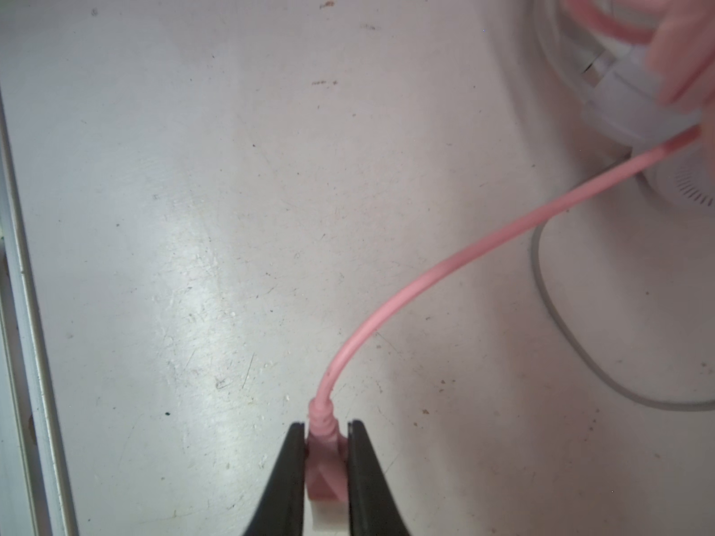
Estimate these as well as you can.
Straight-line distance, point 161,214 to point 68,343? Give it in mm. Just the number. Answer: 96
How far is it from point 327,214 over to point 215,160? Give it in mm. Just the number. Answer: 83
How far away from the viewer does point 327,214 sit? Give it in mm. Just the number. Answer: 199
How far from the camera would you say point 68,343 is? Give it in mm. Just the number. Answer: 173
Estimate the distance that separates point 159,311 and point 489,300. Give it in mm. Just the number. Answer: 214
Would you say point 296,161 lies more than 150mm from where the camera is? Answer: yes
Tell me the distance from the camera to point 161,214. Give it in mm. Just the number. Answer: 187
